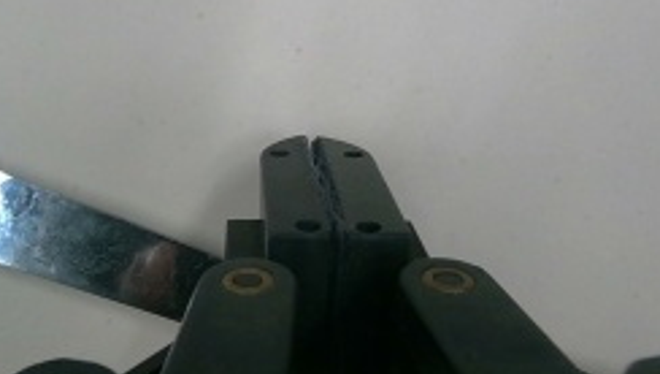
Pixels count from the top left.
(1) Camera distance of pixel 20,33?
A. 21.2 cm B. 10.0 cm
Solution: B.
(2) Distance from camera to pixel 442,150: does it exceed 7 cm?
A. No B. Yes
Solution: B.
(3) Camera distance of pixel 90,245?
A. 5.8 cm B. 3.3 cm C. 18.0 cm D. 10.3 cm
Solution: D.
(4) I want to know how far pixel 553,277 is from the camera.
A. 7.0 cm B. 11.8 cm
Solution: B.
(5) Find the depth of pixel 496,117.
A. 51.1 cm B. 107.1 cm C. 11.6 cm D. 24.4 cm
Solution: C.
